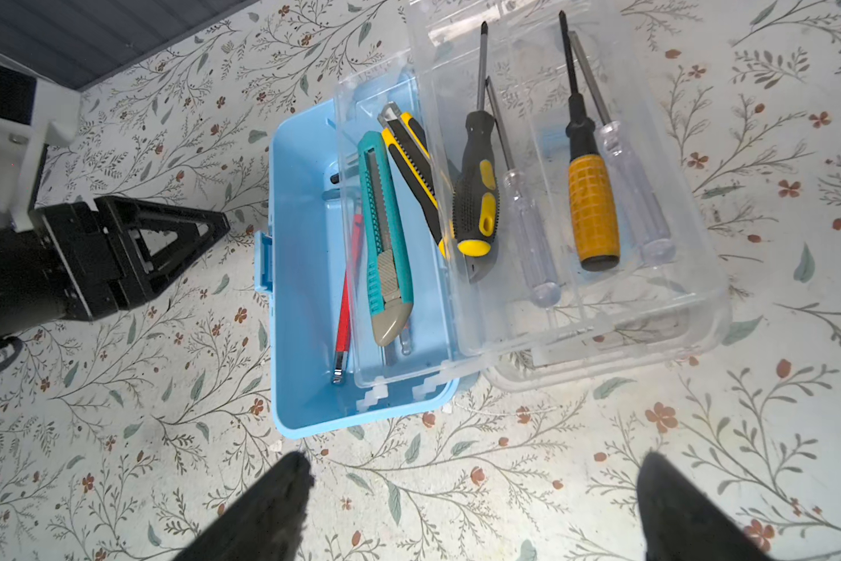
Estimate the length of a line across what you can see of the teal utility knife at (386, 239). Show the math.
True size ≈ 15.3 cm
Edge pixels: (379, 133), (393, 339)
Apparent size = √((393 − 379)² + (339 − 133)²) = 206 px
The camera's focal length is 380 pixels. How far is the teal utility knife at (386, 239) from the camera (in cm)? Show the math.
Depth = focal length × true size / apparent size = 380 × 15.3 / 206 = 28.2 cm
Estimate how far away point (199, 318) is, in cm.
43.9
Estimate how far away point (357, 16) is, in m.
0.47
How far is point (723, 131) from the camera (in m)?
0.30
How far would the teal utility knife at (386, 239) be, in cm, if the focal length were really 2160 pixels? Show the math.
Depth = focal length × true size / apparent size = 2160 × 15.3 / 206 = 160.4 cm
